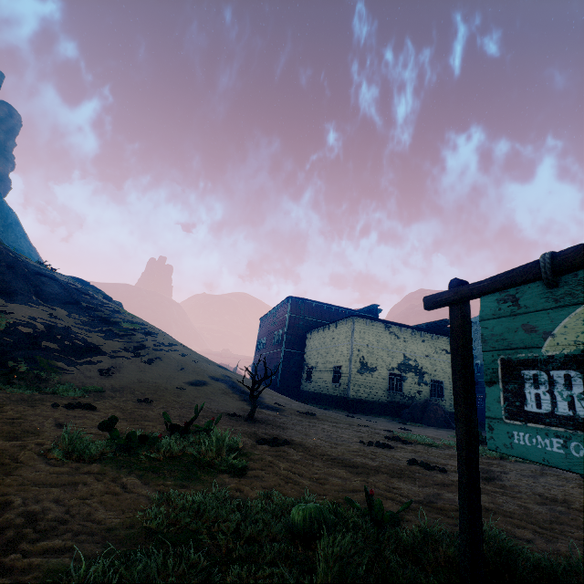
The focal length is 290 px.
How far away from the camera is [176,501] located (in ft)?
8.46

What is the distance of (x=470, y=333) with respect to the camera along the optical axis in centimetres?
254

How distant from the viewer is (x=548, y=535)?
3186 mm

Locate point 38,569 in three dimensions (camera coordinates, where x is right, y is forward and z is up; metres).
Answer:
(-1.40, 1.61, -1.53)

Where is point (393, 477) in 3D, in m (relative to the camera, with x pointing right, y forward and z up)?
(1.63, 4.68, -2.98)

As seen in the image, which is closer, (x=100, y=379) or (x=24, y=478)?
(x=24, y=478)

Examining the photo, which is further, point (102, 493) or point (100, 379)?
point (100, 379)

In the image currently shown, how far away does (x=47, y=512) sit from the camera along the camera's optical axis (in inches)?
86.4

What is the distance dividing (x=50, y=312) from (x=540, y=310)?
19921 mm

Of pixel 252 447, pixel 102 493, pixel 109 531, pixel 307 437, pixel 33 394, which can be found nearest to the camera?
pixel 109 531

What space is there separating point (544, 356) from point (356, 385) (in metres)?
21.1

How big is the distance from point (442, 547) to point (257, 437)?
4459 mm

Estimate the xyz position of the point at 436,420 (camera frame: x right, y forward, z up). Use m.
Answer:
(9.46, 19.09, -8.38)

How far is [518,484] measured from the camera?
5.44 metres

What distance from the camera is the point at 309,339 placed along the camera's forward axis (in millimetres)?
31031

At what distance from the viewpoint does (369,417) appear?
1914 centimetres

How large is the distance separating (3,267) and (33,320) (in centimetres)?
589

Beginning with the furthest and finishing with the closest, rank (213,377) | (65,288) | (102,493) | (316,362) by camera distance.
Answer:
1. (316,362)
2. (65,288)
3. (213,377)
4. (102,493)

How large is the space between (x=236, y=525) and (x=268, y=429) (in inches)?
215

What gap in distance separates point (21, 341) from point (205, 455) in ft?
38.7

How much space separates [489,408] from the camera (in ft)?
6.89

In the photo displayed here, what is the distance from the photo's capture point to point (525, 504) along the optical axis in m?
4.21

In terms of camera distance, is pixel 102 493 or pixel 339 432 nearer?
pixel 102 493
